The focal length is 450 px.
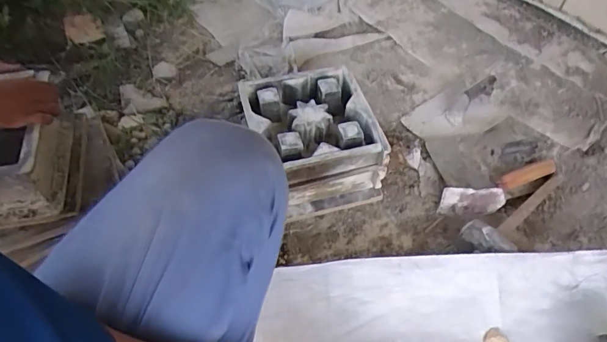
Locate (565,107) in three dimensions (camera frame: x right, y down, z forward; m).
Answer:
(0.627, -0.153, 1.072)

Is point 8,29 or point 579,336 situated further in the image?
point 8,29

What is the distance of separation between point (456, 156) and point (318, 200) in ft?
1.000

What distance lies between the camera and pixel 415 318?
2.412 ft

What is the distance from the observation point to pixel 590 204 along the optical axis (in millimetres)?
880

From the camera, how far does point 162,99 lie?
3.305 feet

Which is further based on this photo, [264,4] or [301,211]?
[264,4]

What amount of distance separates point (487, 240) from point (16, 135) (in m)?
0.866

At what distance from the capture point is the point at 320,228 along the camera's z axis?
835mm

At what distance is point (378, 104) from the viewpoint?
1066mm

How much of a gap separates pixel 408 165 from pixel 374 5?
65.1cm

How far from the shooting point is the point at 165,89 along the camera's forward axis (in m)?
1.023

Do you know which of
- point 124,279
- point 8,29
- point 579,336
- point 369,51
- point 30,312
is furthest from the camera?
point 369,51

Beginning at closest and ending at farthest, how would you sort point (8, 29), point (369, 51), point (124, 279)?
point (124, 279) < point (8, 29) < point (369, 51)

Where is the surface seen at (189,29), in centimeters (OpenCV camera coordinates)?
(-28.2, -35.0, 110.9)

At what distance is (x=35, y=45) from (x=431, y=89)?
929mm

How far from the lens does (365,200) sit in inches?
33.81

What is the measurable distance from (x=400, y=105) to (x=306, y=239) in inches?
16.09

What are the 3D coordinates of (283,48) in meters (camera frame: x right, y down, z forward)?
(-0.051, -0.304, 1.112)

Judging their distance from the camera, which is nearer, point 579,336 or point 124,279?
point 124,279

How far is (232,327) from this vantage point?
0.408 m

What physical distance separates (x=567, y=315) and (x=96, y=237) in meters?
0.734

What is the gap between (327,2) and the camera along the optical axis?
1.284m
